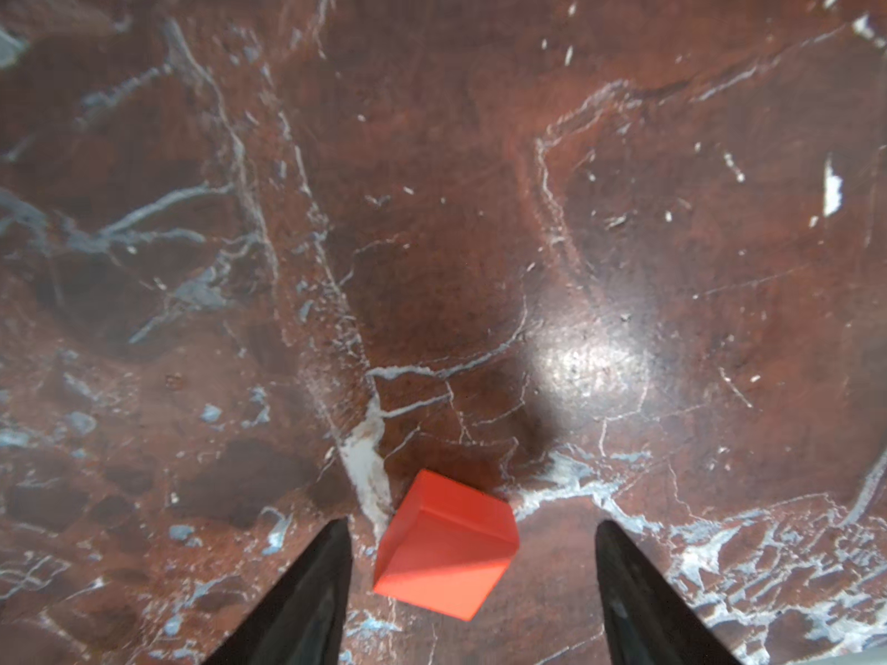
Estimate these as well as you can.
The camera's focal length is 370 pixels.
**Question:** Distance, please: fingertips to the red block.
**Answer:** 9 millimetres

